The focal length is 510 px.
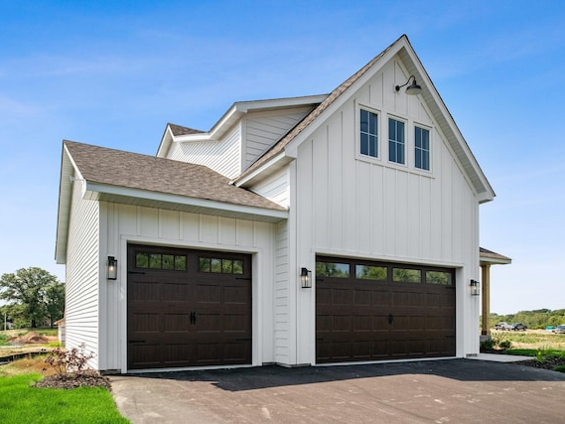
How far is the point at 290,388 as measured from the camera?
26.7 ft

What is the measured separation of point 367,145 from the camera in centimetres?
1218

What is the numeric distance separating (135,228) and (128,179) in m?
0.96

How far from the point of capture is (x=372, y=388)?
27.3 ft

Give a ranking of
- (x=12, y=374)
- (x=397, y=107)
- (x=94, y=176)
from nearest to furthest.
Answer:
1. (x=94, y=176)
2. (x=12, y=374)
3. (x=397, y=107)

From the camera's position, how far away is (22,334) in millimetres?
40980

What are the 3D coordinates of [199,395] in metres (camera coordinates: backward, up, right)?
(-7.32, -2.64, -1.20)

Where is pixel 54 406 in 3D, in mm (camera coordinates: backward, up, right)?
(-6318, -2416, -2836)

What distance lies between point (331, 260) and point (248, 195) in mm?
2356

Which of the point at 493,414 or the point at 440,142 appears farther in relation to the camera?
the point at 440,142

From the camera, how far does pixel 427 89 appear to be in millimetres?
13191

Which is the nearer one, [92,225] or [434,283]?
[92,225]

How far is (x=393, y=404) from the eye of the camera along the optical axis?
7.28 meters

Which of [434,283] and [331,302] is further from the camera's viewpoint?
[434,283]

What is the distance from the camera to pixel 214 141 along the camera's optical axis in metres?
14.3

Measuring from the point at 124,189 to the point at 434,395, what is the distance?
615 cm

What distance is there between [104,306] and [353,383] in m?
4.53

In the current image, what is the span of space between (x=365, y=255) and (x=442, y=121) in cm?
442

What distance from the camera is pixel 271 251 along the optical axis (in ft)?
36.0

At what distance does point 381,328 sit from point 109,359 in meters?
6.22

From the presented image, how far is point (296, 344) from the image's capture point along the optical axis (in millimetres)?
10438

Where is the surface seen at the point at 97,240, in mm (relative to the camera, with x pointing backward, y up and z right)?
(-9130, -516, -3314)

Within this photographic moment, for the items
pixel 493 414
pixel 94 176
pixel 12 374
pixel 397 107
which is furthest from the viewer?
pixel 397 107
